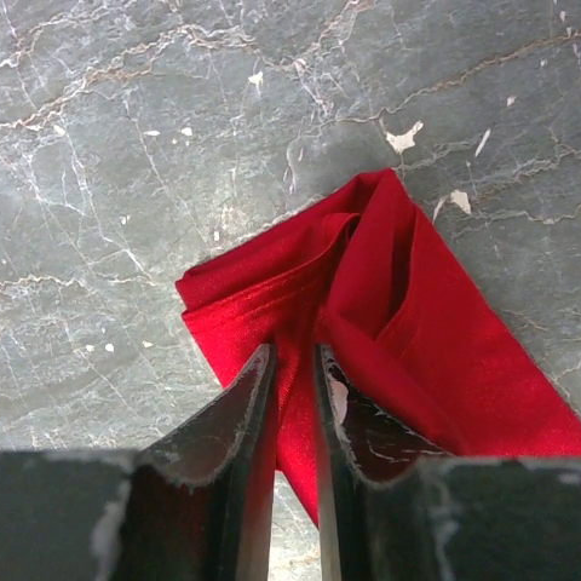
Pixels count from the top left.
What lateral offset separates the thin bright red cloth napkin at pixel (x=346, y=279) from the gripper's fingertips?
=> Close to 1.5 cm right.
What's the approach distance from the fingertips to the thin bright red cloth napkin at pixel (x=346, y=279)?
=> Around 1.5 cm forward.
